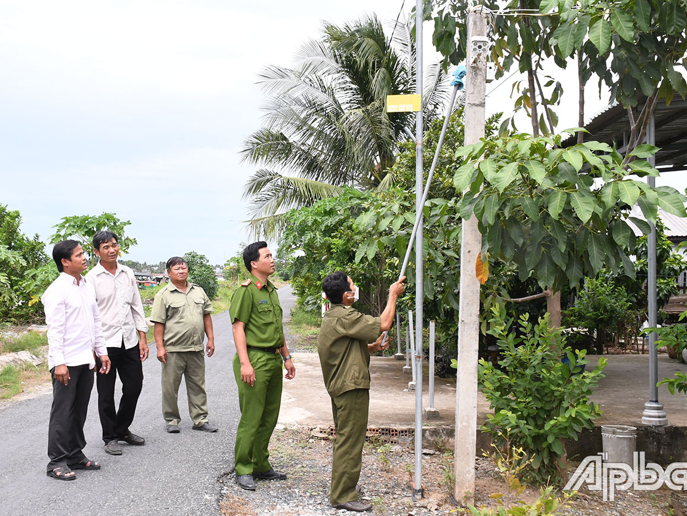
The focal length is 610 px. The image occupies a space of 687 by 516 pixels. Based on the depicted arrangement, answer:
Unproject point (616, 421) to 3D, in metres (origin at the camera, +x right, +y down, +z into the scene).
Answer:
(2.54, 1.53, 5.86)

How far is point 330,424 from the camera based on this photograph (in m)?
6.07

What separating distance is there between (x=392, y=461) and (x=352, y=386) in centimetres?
157

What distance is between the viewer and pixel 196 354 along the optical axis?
5964 millimetres

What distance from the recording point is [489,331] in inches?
185

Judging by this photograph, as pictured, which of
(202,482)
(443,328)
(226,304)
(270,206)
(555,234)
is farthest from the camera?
(226,304)

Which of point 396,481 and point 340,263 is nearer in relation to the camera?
point 396,481

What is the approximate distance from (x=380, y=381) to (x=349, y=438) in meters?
4.74

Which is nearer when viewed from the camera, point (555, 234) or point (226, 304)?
point (555, 234)

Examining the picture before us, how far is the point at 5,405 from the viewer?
7025 millimetres

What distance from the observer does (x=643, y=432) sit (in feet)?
18.4

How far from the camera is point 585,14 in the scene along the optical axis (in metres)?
3.95

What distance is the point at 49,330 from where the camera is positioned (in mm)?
4415

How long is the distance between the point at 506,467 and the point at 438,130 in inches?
223

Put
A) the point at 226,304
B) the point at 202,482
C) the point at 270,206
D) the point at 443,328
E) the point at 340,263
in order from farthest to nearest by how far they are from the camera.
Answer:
the point at 226,304
the point at 270,206
the point at 340,263
the point at 443,328
the point at 202,482

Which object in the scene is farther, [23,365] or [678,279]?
[678,279]

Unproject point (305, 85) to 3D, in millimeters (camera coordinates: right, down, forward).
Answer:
(-1118, -5071, 17998)

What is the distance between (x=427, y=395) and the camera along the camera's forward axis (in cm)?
749

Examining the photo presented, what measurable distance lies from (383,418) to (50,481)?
3164 millimetres

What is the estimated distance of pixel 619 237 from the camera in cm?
361

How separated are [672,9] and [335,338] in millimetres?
3174

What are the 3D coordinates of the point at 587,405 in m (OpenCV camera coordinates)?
(1.64, 1.00, 4.24)

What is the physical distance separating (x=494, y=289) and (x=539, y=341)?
103 cm
